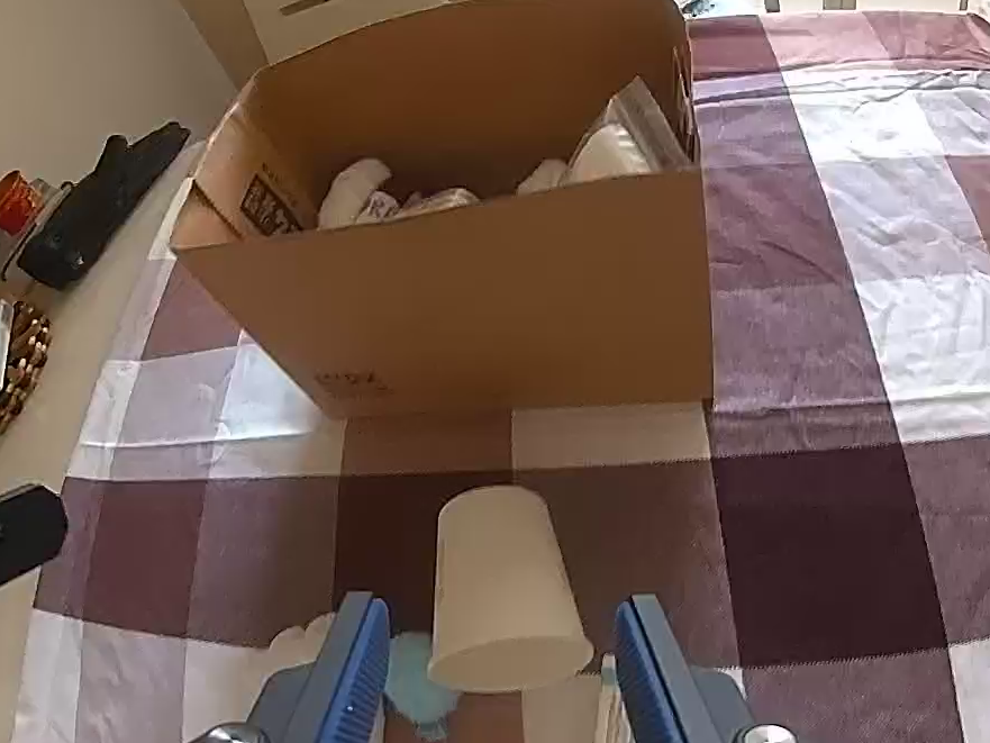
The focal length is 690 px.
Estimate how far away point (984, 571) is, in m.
0.255
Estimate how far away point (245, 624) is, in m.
0.361
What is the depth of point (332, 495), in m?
0.383
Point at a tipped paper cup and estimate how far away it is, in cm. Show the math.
Position in the image: (505, 594)
Endpoints: (434, 589), (571, 589)
Size in the image = 571 − 434 = 137 px
Real size ≈ 5.7 cm
Distance = focal length × real size / size in the image = 690 × 5.7 / 137 = 28.7 cm
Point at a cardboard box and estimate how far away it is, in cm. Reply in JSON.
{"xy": [511, 314], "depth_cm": 29.7}
